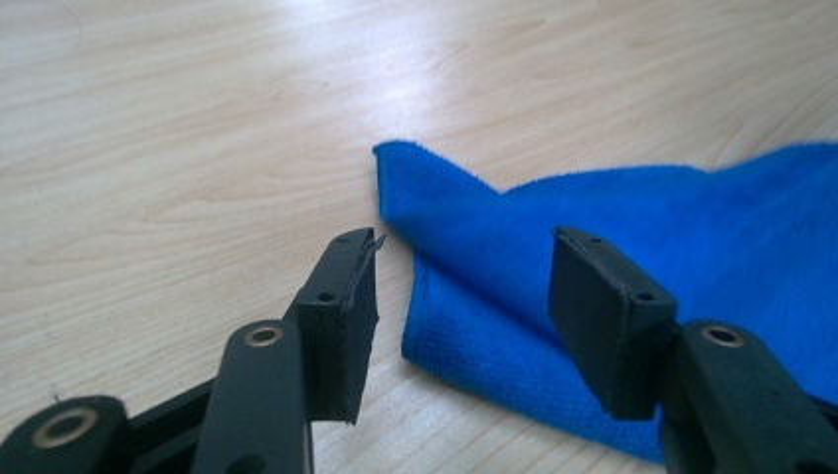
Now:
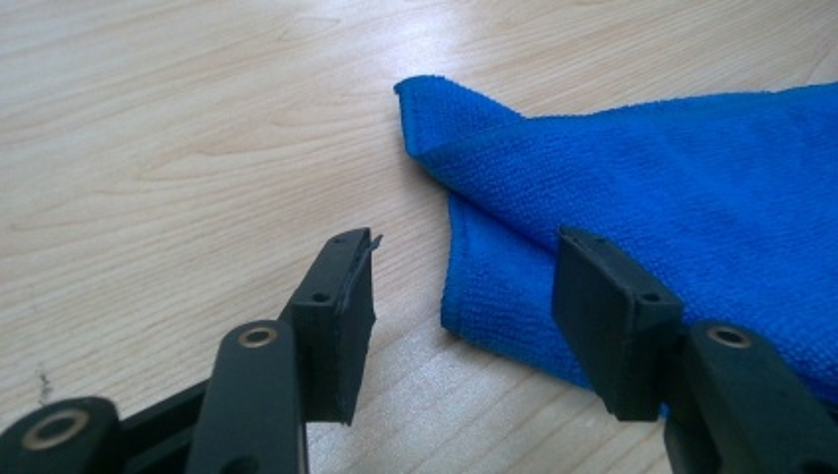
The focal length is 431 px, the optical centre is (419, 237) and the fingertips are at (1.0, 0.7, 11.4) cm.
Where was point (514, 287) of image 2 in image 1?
[463, 327]
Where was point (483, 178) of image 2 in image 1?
[446, 235]
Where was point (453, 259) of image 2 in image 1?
[414, 301]
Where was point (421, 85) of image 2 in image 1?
[395, 150]
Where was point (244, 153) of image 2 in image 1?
[241, 200]
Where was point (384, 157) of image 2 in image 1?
[364, 207]
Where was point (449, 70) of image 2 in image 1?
[423, 132]
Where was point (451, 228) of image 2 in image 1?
[415, 274]
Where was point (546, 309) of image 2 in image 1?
[490, 343]
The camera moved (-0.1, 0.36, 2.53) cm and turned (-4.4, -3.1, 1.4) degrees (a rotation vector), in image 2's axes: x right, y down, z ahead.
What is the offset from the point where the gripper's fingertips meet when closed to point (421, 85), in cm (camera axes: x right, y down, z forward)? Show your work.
Same point in image 1: (395, 150)
Lens distortion: small
With the camera's turn undone = (395, 150) rotated by (4.4, 3.1, -1.4) degrees = (416, 115)
Shift in y = 115 - 85 = 30 px
Pixels from centre = 115 - 237 = -122 px
Depth = (focal length * move down - pixels from centre * move ahead) / shift = (431 * 0.36 - (-122) * 2.53) / 30 = (155.16 - (-308.66)) / 30 = 463.82 / 30 = 15.5 cm
Right of the camera = (x - centre x) * depth / focal length = (421 - 419) * 15.5 / 431 = 0.1 cm
Down from the camera = (y - centre y) * depth / focal length = (85 - 237) * 15.5 / 431 = -5.5 cm
From the fingertips = (right, down, depth) - fingertips = (0.1, -5.5, 15.5) - (1.0, 0.7, 11.4) = (-0.9, -6.2, 4.1) cm
Between the fingers? no
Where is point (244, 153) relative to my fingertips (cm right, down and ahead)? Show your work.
Same point in image 1: (241, 200)
Lens distortion: small
With the camera's turn undone = (241, 200) rotated by (4.4, 3.1, -1.4) degrees = (265, 172)
Shift in x = 265 - 244 = 21 px
Pixels from centre = 265 - 419 = -154 px
Depth = (focal length * move right - pixels from centre * move ahead) / shift = (431 * (-0.1) - (-154) * 2.53) / 21 = (-43.1 - (-389.62)) / 21 = 346.52 / 21 = 16.5 cm
Right of the camera = (x - centre x) * depth / focal length = (244 - 419) * 16.5 / 431 = -6.7 cm
Down from the camera = (y - centre y) * depth / focal length = (153 - 237) * 16.5 / 431 = -3.2 cm
From the fingertips = (right, down, depth) - fingertips = (-6.7, -3.2, 16.5) - (1.0, 0.7, 11.4) = (-7.7, -3.9, 5.1) cm
Between the fingers? no
